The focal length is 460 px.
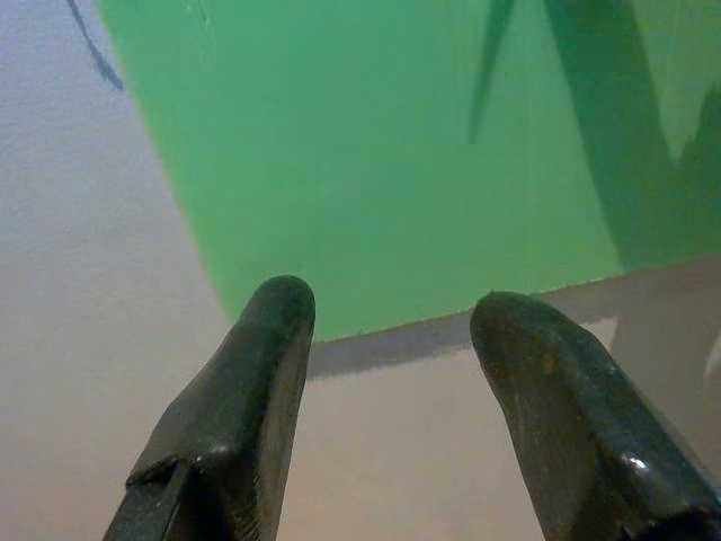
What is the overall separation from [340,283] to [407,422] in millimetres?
167

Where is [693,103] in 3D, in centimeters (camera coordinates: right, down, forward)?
(19.5, -9.8, 27.1)

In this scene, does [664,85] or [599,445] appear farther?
[664,85]

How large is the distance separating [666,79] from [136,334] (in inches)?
14.91

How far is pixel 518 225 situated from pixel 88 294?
0.294m

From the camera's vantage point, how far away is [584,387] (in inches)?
2.52

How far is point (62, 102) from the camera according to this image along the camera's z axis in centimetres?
24.6

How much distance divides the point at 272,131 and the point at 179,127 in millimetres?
51

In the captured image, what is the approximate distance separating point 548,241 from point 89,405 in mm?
370

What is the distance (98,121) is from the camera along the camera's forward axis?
252 mm

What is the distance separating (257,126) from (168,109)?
48 millimetres

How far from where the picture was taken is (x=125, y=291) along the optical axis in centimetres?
31.0

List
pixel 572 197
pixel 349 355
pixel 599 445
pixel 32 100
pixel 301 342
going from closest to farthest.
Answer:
pixel 599 445
pixel 301 342
pixel 32 100
pixel 572 197
pixel 349 355

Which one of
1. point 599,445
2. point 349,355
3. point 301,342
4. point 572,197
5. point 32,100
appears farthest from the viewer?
point 349,355

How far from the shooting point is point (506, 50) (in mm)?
251

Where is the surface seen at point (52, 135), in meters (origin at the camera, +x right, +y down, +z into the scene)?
(-0.174, -0.074, 0.254)

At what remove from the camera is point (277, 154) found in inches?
10.58

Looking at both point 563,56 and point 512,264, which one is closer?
point 563,56

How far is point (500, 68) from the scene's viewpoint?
0.256m

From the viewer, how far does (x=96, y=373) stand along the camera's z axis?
1.132ft

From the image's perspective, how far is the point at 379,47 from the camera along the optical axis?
0.245 m

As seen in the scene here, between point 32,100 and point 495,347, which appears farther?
point 32,100

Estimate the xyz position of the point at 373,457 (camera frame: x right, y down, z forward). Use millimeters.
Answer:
(9, 177, 431)
